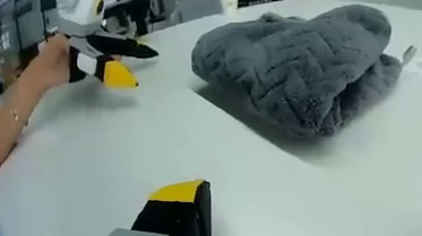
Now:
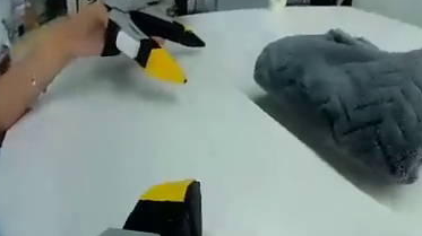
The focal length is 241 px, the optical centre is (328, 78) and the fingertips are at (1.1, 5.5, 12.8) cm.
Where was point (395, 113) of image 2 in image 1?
[298, 67]
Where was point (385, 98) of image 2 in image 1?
[291, 57]
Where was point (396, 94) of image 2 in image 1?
[302, 51]
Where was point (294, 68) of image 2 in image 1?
[218, 51]
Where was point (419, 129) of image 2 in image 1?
[325, 78]
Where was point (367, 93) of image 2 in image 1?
[274, 56]
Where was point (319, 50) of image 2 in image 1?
[243, 31]
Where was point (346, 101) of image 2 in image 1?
[259, 68]
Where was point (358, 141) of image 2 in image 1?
[270, 102]
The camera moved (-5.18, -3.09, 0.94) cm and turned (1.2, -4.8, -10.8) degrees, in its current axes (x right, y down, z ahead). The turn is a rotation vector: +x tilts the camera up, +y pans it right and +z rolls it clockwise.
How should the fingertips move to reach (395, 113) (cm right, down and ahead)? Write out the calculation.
In image 1: (298, 67)
Lens distortion: small
Without the rotation = (298, 67) rotated by (-1.2, 4.8, 10.8) degrees = (320, 69)
Disparity in x = 320 − 395 = -75 px
Pixels from centre = 320 − 328 = -8 px
Depth = (focal length × move right − pixels from centre × move ahead) ÷ disparity = (241 × (-5.18) − (-8) × 0.94) ÷ (-75) = (-1248.38 − (-7.52)) ÷ (-75) = -1240.86 ÷ (-75) = 16.5 cm
Right of the camera ≈ 4.7 cm
Down from the camera ≈ 2.5 cm
From the fingertips = (right, down, depth) − fingertips = (4.7, 2.5, 16.5) − (1.1, 5.5, 12.8) = (3.6, -3.0, 3.7) cm
Between the fingers? no
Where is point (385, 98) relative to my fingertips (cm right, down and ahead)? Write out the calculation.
In image 1: (291, 57)
Lens distortion: small
Without the rotation = (291, 57) rotated by (-1.2, 4.8, 10.8) degrees = (315, 58)
Disparity in x = 315 − 385 = -70 px
Pixels from centre = 315 − 328 = -13 px
Depth = (focal length × move right − pixels from centre × move ahead) ÷ disparity = (241 × (-5.18) − (-13) × 0.94) ÷ (-70) = (-1248.38 − (-12.22)) ÷ (-70) = -1236.16 ÷ (-70) = 17.7 cm
Right of the camera = (x − centre x) × depth ÷ focal length = (385 − 328) × 17.7 ÷ 241 = 4.2 cm
Down from the camera = (y − centre y) × depth ÷ focal length = (98 − 78) × 17.7 ÷ 241 = 1.5 cm
From the fingertips = (right, down, depth) − fingertips = (4.2, 1.5, 17.7) − (1.1, 5.5, 12.8) = (3.1, -4.0, 4.9) cm
Between the fingers? no
